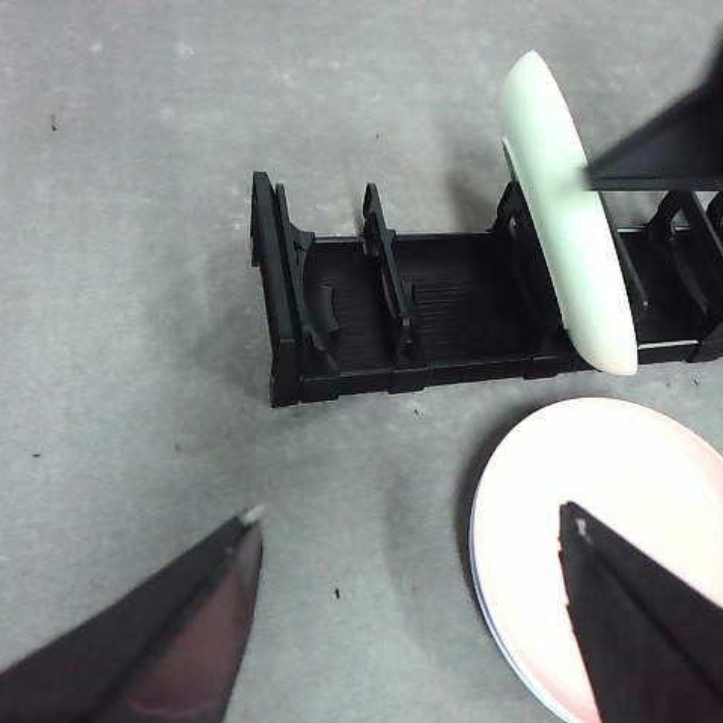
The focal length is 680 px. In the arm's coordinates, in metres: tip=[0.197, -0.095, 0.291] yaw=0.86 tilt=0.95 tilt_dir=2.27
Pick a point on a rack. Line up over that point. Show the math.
Rack: at (431, 317)
Where the gripper would land: (299, 710)
Error right in the picture ~ 0.067 m
Error up in the picture ~ 0.239 m
Picture right, in the arm's axes = (cos(yaw), sin(yaw)) = (cos(0.86), sin(0.86)) = (0.652, 0.758)
Picture up, in the arm's axes = (-sin(yaw), cos(yaw)) = (-0.758, 0.652)
Move = error right * picture right + error up * picture up = 0.067 * (0.652, 0.758) + 0.239 * (-0.758, 0.652) = (-0.137, 0.207) m
Goal = tip + move = (0.197, -0.095) + (-0.137, 0.207) = (0.060, 0.112) m
Length of the move = sqrt((-0.137)**2 + 0.207**2) = 0.248 m
Lined up already (within 0.02 m)? 0.248 >= 0.02, so no
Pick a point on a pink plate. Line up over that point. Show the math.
Pink plate: at (643, 527)
Where the gripper would land: (299, 710)
Error right in the picture ~ 0.208 m
Error up in the picture ~ 0.106 m
Picture right, in the arm's axes = (cos(yaw), sin(yaw)) = (cos(0.86), sin(0.86)) = (0.652, 0.758)
Picture up, in the arm's axes = (-sin(yaw), cos(yaw)) = (-0.758, 0.652)
Move = error right * picture right + error up * picture up = 0.208 * (0.652, 0.758) + 0.106 * (-0.758, 0.652) = (0.055, 0.227) m
Goal = tip + move = (0.197, -0.095) + (0.055, 0.227) = (0.252, 0.132) m
Length of the move = sqrt(0.055**2 + 0.227**2) = 0.234 m
Lined up already (within 0.02 m)? 0.234 >= 0.02, so no
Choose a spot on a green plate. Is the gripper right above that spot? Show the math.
Green plate: at (565, 226)
Where the gripper would land: (299, 710)
Error right in the picture ~ 0.097 m
Error up in the picture ~ 0.191 m
Picture right, in the arm's axes = (cos(yaw), sin(yaw)) = (cos(0.86), sin(0.86)) = (0.652, 0.758)
Picture up, in the arm's axes = (-sin(yaw), cos(yaw)) = (-0.758, 0.652)
Move = error right * picture right + error up * picture up = 0.097 * (0.652, 0.758) + 0.191 * (-0.758, 0.652) = (-0.082, 0.198) m
Goal = tip + move = (0.197, -0.095) + (-0.082, 0.198) = (0.115, 0.103) m
Length of the move = sqrt((-0.082)**2 + 0.198**2) = 0.214 m
Lined up (within 0.02 m)? 0.214 >= 0.02, so no
